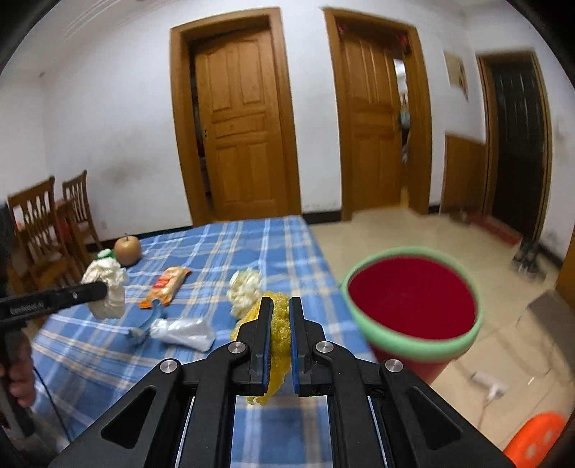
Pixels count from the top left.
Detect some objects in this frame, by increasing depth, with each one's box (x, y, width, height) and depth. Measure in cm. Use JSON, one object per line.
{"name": "clear plastic wrapper", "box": [150, 318, 66, 34], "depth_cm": 21.2}
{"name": "blue plastic object", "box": [128, 298, 38, 48], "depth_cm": 21.7}
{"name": "orange snack package", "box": [139, 267, 53, 42], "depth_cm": 29.6}
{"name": "red trash bin", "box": [341, 247, 141, 136], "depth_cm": 38.8}
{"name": "brown apple", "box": [114, 235, 28, 32], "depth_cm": 38.9}
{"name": "wooden door", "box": [195, 30, 93, 190], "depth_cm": 162.3}
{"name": "wooden door", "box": [341, 33, 61, 177], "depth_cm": 165.5}

